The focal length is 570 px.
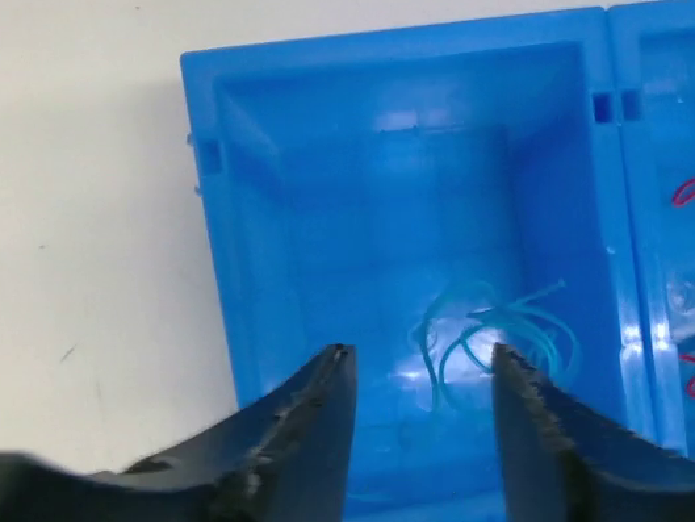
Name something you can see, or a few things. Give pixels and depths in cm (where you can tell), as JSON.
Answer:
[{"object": "blue cable", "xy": [541, 339]}, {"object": "blue bin", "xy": [259, 295], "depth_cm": 22.6}]

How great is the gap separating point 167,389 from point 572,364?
0.22 meters

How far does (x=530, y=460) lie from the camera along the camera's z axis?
8.6cm

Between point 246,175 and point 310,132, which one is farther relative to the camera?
point 310,132

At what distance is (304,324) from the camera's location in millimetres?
315

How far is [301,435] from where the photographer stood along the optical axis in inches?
3.41

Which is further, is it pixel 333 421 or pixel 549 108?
pixel 549 108

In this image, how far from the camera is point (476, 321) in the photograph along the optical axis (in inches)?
12.19

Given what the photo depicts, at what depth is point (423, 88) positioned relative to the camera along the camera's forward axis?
9.52 inches

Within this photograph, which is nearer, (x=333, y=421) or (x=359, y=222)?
(x=333, y=421)

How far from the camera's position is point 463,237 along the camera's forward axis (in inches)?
12.24

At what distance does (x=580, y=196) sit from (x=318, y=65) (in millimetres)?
111

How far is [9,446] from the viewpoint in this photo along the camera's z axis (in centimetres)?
33.7

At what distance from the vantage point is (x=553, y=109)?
0.24 meters

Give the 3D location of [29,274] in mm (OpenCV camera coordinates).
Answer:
(-171, 8, 336)

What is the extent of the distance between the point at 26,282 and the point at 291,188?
153mm

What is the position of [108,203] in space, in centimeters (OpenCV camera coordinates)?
(-12.8, -3.1, 33.3)

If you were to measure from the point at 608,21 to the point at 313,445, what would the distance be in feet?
0.62
